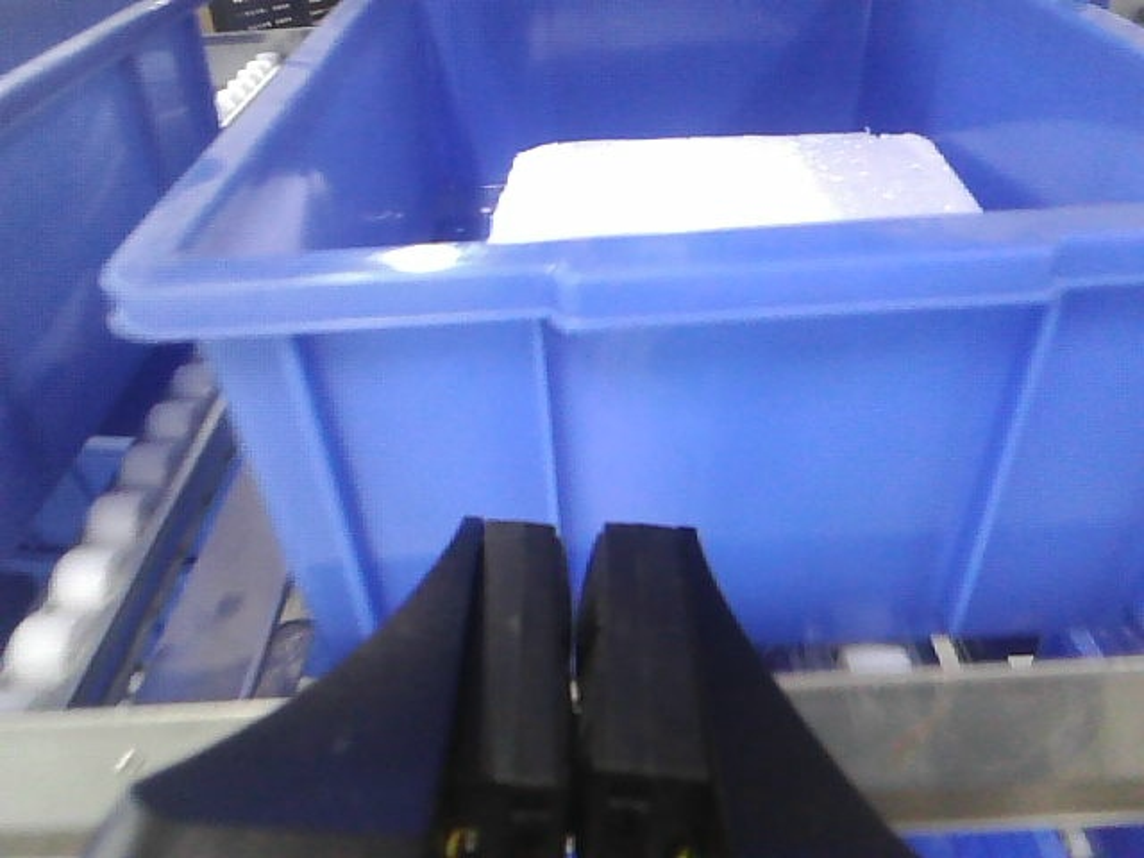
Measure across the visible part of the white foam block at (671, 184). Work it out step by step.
Actual span ≈ 24.3 cm
Edges: (502, 195), (949, 167)
Span in pixels = √((949 - 502)² + (195 - 167)²) = 448 px
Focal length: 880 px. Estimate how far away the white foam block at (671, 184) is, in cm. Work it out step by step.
Distance from the camera = focal length × actual span / span in pixels = 880 × 24.3 / 448 = 47.7 cm
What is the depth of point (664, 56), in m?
0.629
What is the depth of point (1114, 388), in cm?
25.6
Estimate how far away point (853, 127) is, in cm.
65.1
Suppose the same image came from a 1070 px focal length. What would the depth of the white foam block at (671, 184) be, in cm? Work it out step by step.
Distance from the camera = focal length × actual span / span in pixels = 1070 × 24.3 / 448 = 58.0 cm
